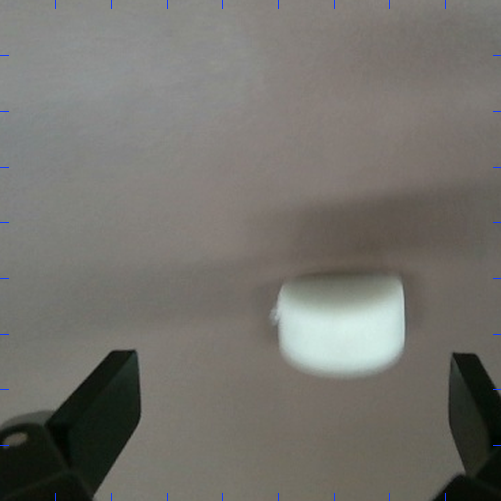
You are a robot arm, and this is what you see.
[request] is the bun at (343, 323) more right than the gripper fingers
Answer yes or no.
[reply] Yes.
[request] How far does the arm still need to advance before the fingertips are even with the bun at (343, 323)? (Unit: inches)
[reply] Close to 2.8 inches.
